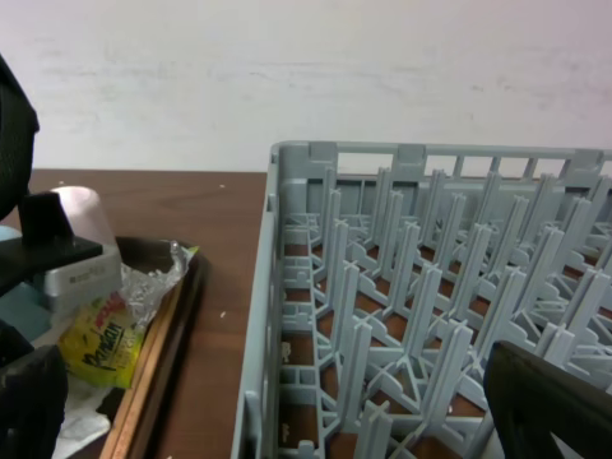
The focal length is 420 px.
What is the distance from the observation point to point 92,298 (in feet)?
0.722

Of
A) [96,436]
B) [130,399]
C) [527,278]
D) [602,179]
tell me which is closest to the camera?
[96,436]

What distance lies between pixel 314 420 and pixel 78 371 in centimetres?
20.3

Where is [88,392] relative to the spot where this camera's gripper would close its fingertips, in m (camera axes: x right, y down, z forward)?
(-0.040, 0.001, -0.009)

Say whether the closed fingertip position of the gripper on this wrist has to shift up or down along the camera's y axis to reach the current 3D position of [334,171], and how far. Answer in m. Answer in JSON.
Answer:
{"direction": "up", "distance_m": 0.097}

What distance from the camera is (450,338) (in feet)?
0.744

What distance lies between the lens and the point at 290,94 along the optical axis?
0.558 metres

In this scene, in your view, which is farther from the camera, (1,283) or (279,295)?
(279,295)

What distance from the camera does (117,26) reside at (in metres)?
0.502

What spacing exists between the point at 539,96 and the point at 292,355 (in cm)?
50.3

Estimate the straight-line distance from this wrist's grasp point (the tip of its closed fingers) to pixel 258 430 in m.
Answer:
0.084

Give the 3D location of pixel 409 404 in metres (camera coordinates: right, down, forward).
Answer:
(0.065, 0.110, 0.264)

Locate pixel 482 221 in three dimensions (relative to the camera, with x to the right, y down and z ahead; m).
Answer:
(0.173, -0.008, 0.420)

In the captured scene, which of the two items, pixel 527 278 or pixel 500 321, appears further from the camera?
pixel 527 278

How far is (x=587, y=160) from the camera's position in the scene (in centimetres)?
40.9

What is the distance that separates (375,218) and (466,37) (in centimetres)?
28.5

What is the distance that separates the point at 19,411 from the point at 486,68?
61.4 centimetres

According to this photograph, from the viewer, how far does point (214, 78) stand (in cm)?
54.1

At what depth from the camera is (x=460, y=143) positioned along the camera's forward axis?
604 mm

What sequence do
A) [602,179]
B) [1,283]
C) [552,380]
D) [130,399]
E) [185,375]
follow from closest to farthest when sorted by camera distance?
[552,380], [1,283], [130,399], [185,375], [602,179]

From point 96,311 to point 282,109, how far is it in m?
0.373

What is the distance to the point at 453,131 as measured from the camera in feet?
1.952

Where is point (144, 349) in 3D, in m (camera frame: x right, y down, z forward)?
(-0.119, 0.089, 0.297)

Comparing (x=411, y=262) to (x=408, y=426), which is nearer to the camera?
(x=408, y=426)

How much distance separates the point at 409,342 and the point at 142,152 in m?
0.465

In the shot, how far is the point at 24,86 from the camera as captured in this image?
0.530 m

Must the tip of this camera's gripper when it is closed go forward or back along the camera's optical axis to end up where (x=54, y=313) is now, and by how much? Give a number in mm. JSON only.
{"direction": "forward", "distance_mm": 109}
